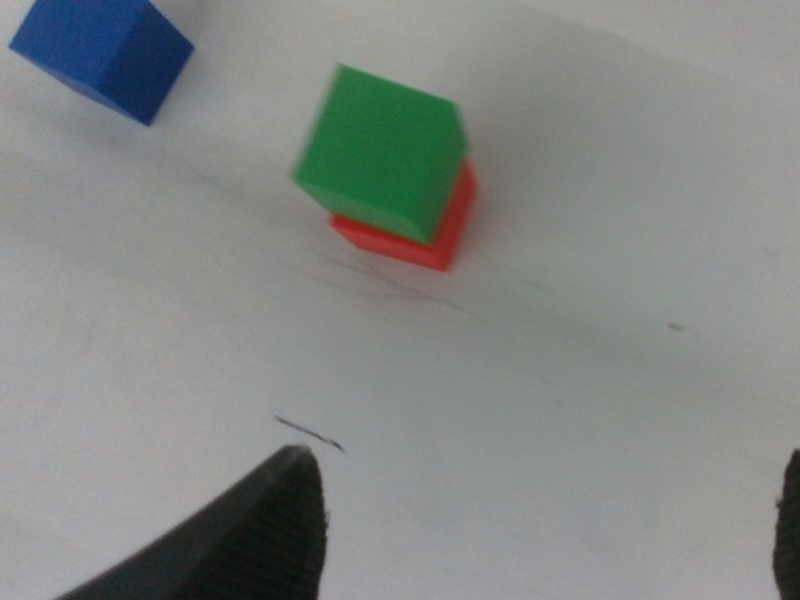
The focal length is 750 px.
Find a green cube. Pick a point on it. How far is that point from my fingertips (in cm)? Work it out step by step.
Where the fingertips would meet: at (552, 499), depth: about 11.9 cm
Green cube: at (385, 149), depth: about 30.4 cm
Forward = object depth - fingertip depth = 30.4 - 11.9 = 18.5 cm
Right of the fingertips: about -5.7 cm
Down from the fingertips: about -9.2 cm
Distance = sqrt(forward^2 + right^2 + down^2) = sqrt(18.5^2 + (-5.7)^2 + (-9.2)^2) = 21.4 cm
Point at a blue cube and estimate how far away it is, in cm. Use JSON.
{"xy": [112, 49], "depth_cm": 37.4}
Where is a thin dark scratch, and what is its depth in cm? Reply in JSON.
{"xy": [279, 417], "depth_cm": 39.0}
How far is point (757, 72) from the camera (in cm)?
40.5
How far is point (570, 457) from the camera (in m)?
0.373
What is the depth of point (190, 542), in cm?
8.5
